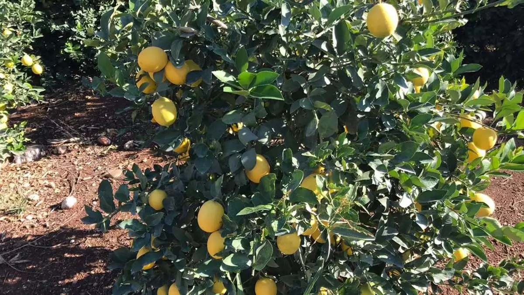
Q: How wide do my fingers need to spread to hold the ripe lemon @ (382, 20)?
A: Around 0.2 feet across.
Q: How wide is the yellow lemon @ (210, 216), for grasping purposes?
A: It's about 0.2 feet across.
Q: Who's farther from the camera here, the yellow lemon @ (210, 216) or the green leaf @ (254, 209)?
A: The more distant is the yellow lemon.
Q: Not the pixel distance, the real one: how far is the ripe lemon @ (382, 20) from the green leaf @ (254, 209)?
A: About 1.5 feet.
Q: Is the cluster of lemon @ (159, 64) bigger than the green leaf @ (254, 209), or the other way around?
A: It's the cluster of lemon.
